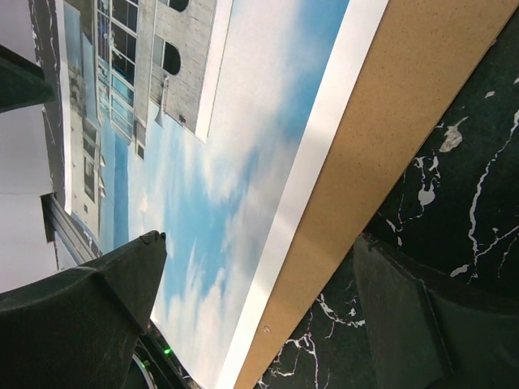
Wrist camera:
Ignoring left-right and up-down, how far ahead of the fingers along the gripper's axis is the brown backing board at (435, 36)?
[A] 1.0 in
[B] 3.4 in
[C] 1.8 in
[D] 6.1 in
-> A
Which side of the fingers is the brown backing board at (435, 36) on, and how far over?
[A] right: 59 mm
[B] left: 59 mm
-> A
